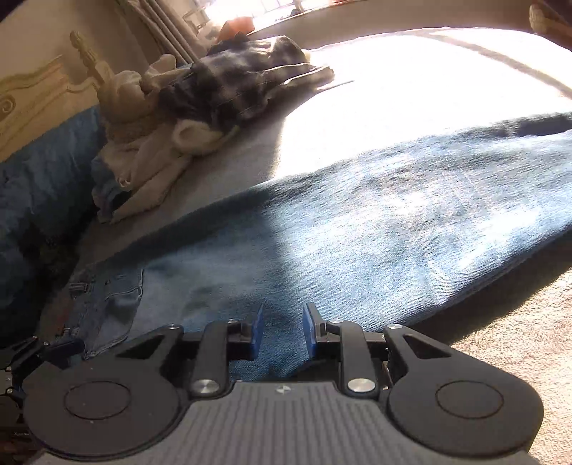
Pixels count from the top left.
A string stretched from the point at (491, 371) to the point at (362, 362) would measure 39 mm.
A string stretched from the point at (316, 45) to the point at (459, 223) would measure 1558 mm.
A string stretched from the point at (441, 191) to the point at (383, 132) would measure 126 mm.
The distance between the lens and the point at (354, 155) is 251 mm.
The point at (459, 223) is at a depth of 175 mm.
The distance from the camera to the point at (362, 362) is 67 mm.
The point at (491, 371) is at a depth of 50 mm.
